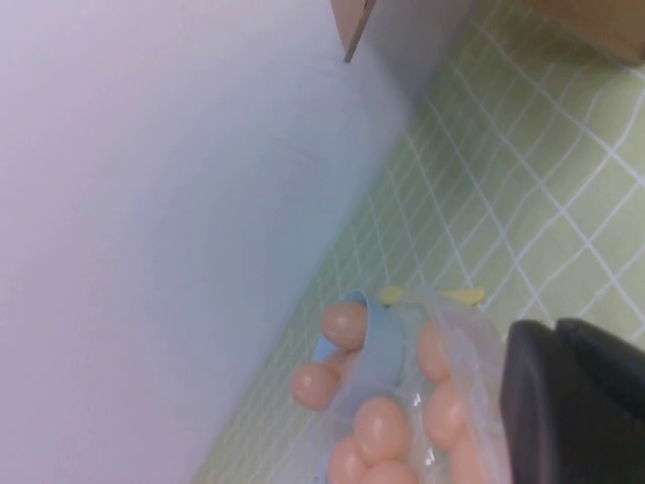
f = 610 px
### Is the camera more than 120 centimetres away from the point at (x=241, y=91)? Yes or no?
no

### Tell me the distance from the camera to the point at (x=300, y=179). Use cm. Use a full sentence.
The point at (x=300, y=179) lies at roughly 73.7 centimetres from the camera.

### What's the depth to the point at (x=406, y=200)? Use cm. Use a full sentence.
As far as I can tell, the point at (x=406, y=200) is 63.5 centimetres from the camera.

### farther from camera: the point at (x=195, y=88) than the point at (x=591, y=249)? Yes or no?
yes

